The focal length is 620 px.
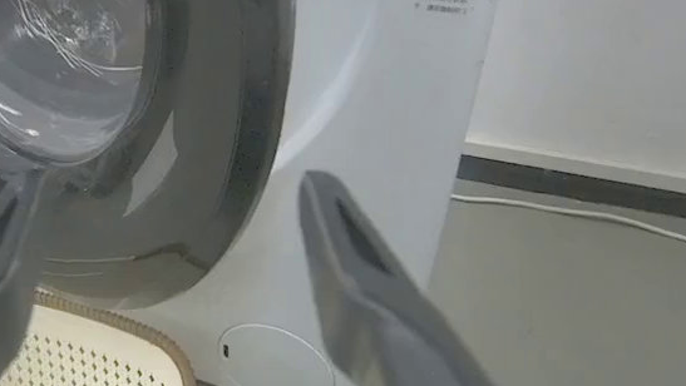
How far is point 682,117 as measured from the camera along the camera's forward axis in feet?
3.157

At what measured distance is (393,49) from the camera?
0.408 metres

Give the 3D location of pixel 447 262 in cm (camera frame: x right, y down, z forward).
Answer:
(13.2, 9.2, 90.6)

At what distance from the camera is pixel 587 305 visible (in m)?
0.878

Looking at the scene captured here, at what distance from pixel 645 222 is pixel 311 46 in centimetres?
75.0

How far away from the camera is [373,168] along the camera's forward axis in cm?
45.8

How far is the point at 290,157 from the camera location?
1.524ft

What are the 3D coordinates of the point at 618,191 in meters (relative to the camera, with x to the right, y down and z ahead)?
(0.387, -0.006, 1.035)

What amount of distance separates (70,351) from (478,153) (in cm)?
69.8

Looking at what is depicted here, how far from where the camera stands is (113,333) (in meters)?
0.544

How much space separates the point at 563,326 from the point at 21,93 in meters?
0.683

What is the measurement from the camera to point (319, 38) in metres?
0.431

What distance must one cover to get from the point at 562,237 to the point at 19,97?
78.0 centimetres

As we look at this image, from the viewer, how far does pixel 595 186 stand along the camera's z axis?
103.8 centimetres

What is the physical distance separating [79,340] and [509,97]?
71.0cm

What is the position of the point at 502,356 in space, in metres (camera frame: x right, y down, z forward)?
(0.172, 0.185, 0.785)

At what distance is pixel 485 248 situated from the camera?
0.943 metres
